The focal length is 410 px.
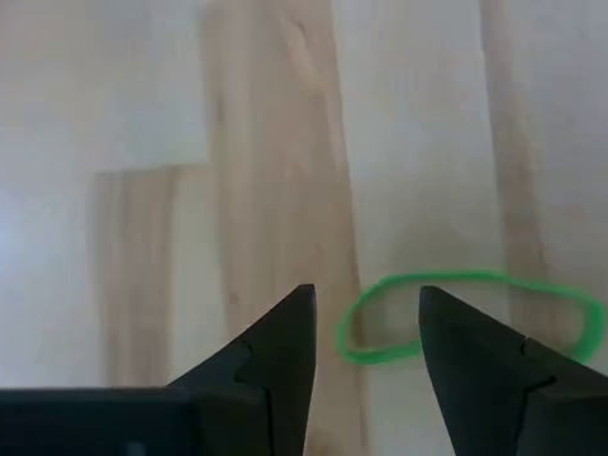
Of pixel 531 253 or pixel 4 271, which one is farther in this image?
pixel 4 271

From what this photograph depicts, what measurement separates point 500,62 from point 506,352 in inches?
3.51

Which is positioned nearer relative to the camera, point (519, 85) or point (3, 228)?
point (519, 85)

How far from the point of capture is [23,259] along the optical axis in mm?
143

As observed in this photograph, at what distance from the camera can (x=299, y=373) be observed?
0.080 meters

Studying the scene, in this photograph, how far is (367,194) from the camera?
12.4cm

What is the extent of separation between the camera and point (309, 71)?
126 mm

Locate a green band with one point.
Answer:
(480,276)

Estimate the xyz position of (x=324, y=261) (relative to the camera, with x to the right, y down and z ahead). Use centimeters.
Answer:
(0.7, 1.0, 12.6)

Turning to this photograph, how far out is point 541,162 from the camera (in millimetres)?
115

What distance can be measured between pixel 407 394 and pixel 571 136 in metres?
0.091

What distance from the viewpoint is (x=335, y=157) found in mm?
125

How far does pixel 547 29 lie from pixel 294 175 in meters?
0.086

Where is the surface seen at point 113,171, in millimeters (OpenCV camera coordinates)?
(-61, -18, 137)

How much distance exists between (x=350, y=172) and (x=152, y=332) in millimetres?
82

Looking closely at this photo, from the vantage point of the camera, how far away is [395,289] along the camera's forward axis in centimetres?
12.3

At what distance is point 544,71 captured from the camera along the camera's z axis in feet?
0.376
